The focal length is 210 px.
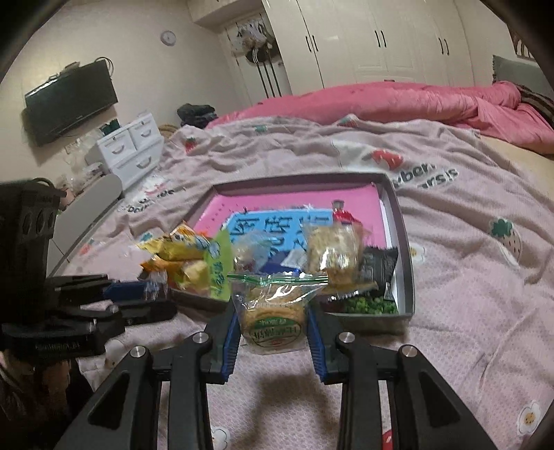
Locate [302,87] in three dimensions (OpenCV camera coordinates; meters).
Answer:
(0.333, -1.852, 2.039)

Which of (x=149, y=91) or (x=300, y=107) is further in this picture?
(x=149, y=91)

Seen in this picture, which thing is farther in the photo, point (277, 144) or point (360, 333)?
point (277, 144)

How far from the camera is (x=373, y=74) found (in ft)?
5.41

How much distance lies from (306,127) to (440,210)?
0.47 metres

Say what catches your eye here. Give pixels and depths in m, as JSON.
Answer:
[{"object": "cracker bag", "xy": [273, 311], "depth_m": 0.093}, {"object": "tray", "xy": [403, 249], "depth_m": 0.181}]

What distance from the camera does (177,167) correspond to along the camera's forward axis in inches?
24.03

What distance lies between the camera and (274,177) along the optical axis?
0.34 meters

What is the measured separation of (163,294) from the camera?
154mm

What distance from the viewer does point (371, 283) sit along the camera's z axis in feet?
0.49

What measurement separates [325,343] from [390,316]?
0.08 meters

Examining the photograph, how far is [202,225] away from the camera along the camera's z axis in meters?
0.33

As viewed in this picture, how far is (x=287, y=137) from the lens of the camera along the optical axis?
525 mm

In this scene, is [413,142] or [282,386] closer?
[282,386]

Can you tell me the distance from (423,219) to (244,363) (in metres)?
0.26

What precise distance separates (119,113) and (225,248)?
1.97 metres

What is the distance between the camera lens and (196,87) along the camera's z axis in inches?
77.81

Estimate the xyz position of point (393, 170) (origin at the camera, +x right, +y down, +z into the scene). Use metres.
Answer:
(0.197, -0.119, 0.300)
